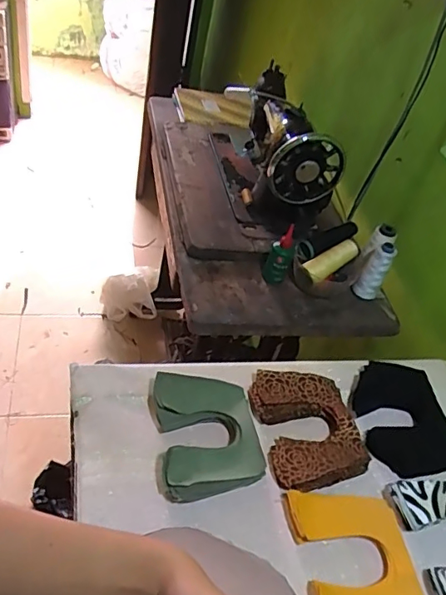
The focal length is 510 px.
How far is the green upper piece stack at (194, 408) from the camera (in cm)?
65.6
